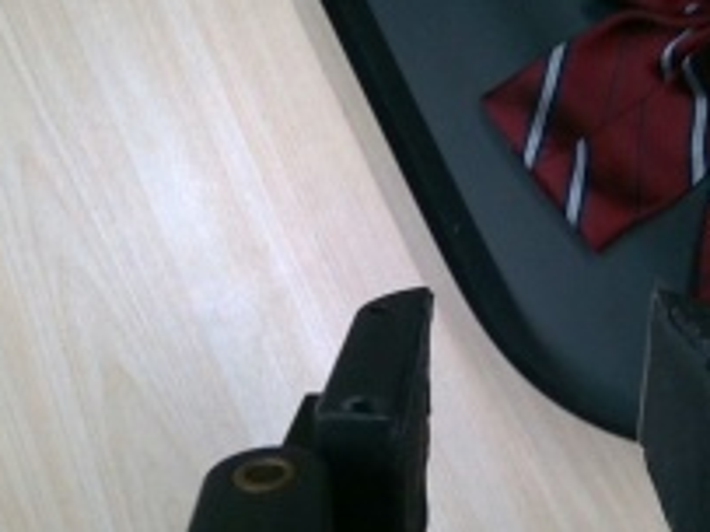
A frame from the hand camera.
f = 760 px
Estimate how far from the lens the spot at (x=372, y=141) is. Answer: about 26 centimeters
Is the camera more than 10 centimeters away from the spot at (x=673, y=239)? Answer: yes
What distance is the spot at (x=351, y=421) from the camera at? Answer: about 7 centimeters
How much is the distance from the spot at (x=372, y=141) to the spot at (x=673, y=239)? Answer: about 10 centimeters
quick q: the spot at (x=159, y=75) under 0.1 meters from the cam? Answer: no
